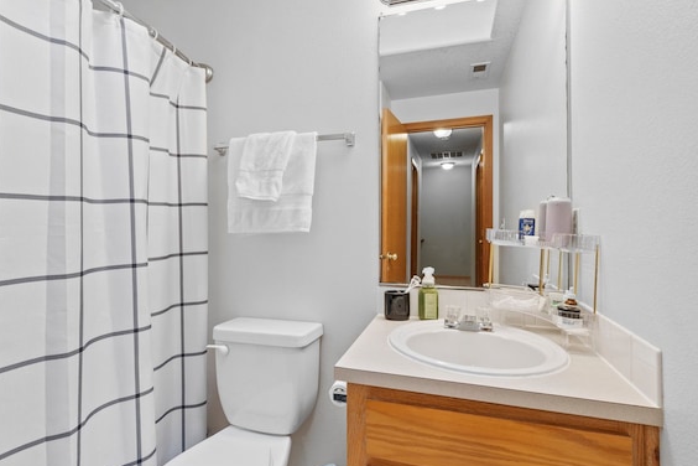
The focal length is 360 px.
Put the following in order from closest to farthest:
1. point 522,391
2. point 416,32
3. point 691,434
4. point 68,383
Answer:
point 691,434
point 522,391
point 68,383
point 416,32

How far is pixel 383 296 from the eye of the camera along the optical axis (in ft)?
4.91

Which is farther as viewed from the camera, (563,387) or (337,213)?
(337,213)

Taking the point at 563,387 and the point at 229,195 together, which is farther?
the point at 229,195

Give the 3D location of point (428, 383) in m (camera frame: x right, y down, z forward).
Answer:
(0.18, 0.35, 0.87)

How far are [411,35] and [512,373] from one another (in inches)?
49.0

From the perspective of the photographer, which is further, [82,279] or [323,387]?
[323,387]

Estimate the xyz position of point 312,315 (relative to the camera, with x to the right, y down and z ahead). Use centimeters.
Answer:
(-16, 35, 157)

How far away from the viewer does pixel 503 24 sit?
135 cm

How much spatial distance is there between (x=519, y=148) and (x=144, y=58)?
1.38 m

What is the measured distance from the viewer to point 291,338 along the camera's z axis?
4.53 ft

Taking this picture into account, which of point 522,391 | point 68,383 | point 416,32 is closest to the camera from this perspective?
point 522,391

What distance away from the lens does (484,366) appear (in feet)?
3.83

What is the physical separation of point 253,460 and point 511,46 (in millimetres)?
1707

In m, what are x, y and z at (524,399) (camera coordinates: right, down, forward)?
(0.37, 0.35, 0.81)

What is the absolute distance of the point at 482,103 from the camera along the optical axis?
1.39 meters

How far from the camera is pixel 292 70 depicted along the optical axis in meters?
1.57

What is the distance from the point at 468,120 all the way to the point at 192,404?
1.64 metres

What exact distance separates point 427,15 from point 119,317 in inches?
61.5

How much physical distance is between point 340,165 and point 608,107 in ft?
2.98

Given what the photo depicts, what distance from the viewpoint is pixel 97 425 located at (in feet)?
3.58

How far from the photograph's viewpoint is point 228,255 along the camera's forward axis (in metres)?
1.68

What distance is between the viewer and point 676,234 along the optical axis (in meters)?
0.68
